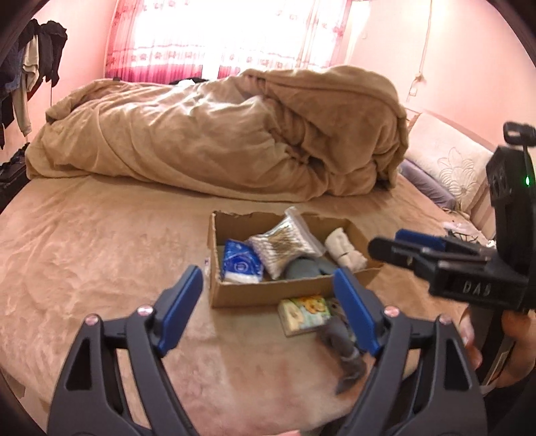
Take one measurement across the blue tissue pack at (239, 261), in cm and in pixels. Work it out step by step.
Real span ≈ 5.9 cm
Edge pixels: (222, 259), (263, 266)
Span in pixels = √((263 − 222)² + (266 − 259)²) = 42 px
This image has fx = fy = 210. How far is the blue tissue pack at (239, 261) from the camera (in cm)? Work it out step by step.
Distance = focal length × real span ÷ span in pixels = 210 × 5.9 ÷ 42 = 29.5 cm
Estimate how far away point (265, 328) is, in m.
0.237
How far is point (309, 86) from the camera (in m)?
0.363
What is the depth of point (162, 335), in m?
0.066
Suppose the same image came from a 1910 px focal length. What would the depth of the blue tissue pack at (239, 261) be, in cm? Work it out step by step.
Distance = focal length × real span ÷ span in pixels = 1910 × 5.9 ÷ 42 = 268.3 cm
